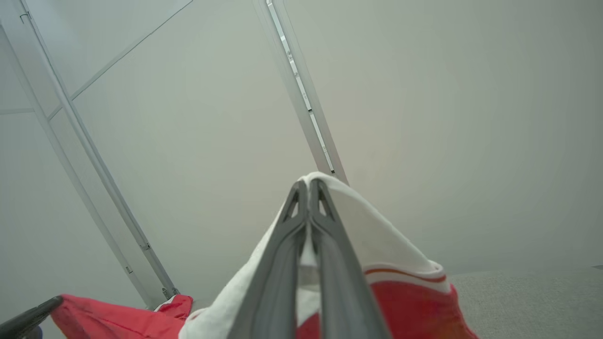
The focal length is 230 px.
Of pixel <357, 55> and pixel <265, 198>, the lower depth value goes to pixel <357, 55>.
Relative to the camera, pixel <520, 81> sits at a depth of 54.4 cm.
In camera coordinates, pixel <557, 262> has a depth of 62.4 cm.
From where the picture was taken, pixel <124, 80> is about 82.8 cm away.
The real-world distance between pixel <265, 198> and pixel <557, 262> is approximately 90.6 cm.
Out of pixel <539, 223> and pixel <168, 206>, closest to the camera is pixel <539, 223>.
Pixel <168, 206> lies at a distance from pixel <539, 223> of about 127.5 cm.
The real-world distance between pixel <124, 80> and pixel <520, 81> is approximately 122.6 cm.
